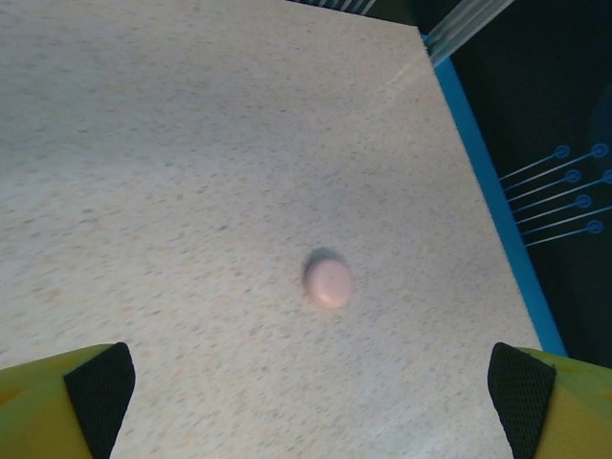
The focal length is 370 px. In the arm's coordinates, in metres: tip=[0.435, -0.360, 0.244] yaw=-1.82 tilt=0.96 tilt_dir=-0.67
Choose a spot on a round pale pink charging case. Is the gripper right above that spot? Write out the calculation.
Round pale pink charging case: at (330, 287)
Where the gripper would land: (159, 369)
Gap right in the image ≈ 0.139 m
Gap up in the image ≈ 0.075 m
Image right, in the arm's axes = (cos(yaw), sin(yaw)) = (cos(-1.82), sin(-1.82)) = (-0.247, -0.969)
Image up, in the arm's axes = (-sin(yaw), cos(yaw)) = (0.969, -0.247)
Move = gap right × image right + gap up × image up = 0.139 × (-0.247, -0.969) + 0.075 × (0.969, -0.247) = (0.038, -0.153) m
Target = tip + move = (0.435, -0.360) + (0.038, -0.153) = (0.473, -0.513) m
Length of the move = √(0.038² + (-0.153)²) = 0.158 m
Lined up (within 0.02 m)? 0.158 ≥ 0.02, so no
